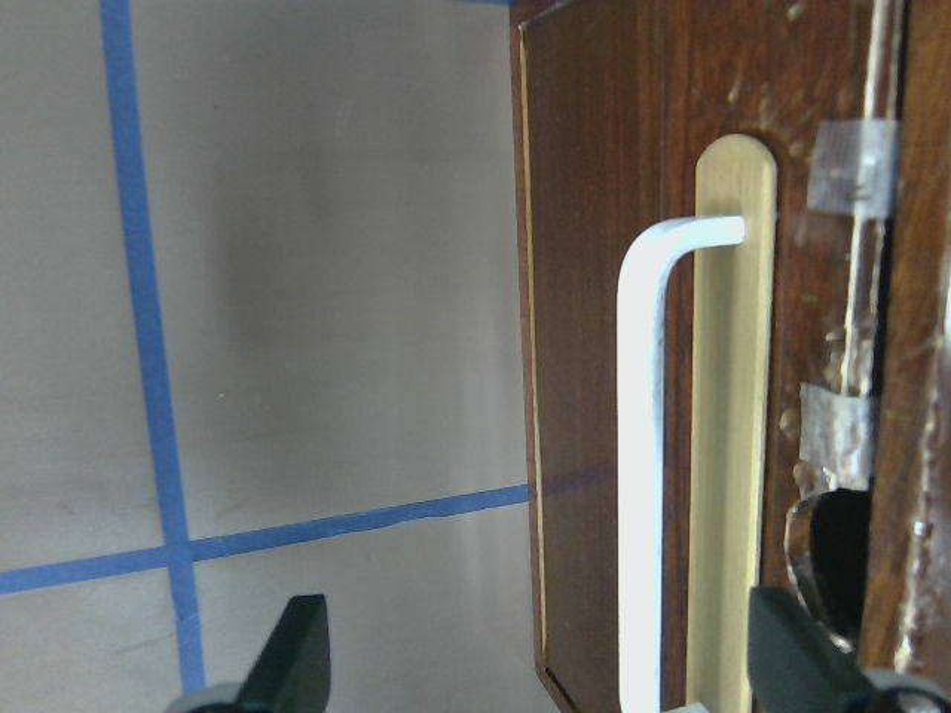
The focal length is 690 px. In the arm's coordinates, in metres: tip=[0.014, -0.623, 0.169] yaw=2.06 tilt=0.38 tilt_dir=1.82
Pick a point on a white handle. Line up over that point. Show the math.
White handle: at (669, 241)
Where the gripper would land: (370, 415)
Gap right in the picture: about 0.047 m
Gap up in the picture: about 0.082 m
Picture right, in the arm's axes = (cos(yaw), sin(yaw)) = (cos(2.06), sin(2.06)) = (-0.470, 0.883)
Picture up, in the arm's axes = (-sin(yaw), cos(yaw)) = (-0.883, -0.470)
Move = gap right * picture right + gap up * picture up = 0.047 * (-0.470, 0.883) + 0.082 * (-0.883, -0.470) = (-0.094, 0.003) m
Goal = tip + move = (0.014, -0.623) + (-0.094, 0.003) = (-0.080, -0.620) m
Distance to move = sqrt((-0.094)^2 + 0.003^2) = 0.094 m
Lined up before moving (within 0.02 m)? 0.094 >= 0.02, so no
